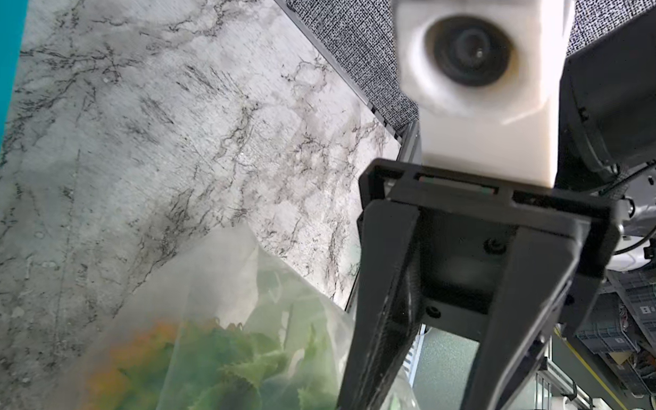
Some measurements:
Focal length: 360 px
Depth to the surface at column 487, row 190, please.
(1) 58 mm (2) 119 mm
(2)
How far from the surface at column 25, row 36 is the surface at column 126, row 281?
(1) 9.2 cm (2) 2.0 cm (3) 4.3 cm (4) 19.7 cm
(4)
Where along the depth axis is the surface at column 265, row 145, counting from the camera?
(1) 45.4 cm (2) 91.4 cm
(1)
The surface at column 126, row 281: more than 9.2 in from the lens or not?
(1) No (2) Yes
(2)
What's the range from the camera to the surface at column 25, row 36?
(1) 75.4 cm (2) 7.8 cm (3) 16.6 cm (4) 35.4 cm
(4)
